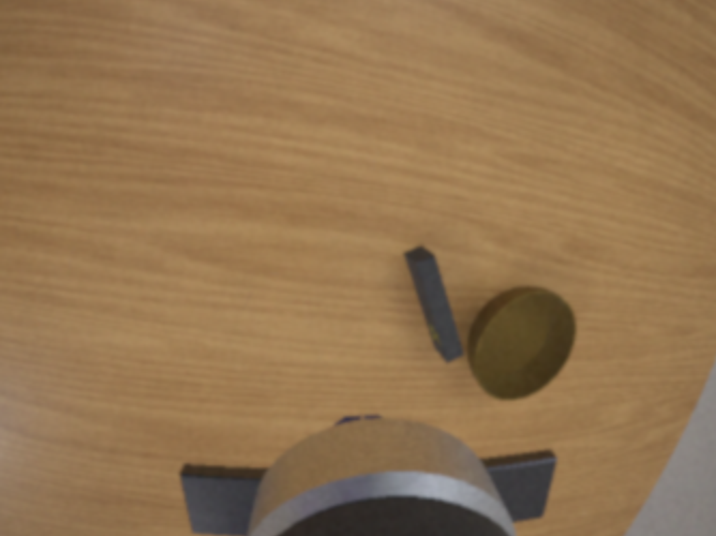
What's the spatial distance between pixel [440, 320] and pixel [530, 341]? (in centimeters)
approx. 8.0 cm
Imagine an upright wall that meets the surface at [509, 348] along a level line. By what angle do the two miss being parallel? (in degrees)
approx. 90°
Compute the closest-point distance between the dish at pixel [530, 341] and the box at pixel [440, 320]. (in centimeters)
approx. 0.5 cm
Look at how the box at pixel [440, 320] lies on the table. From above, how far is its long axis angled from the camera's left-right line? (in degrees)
approx. 70°
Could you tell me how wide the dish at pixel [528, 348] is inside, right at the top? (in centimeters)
approx. 6.6 cm
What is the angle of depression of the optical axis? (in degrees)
approx. 68°
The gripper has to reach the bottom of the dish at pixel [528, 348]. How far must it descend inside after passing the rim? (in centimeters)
approx. 2.0 cm
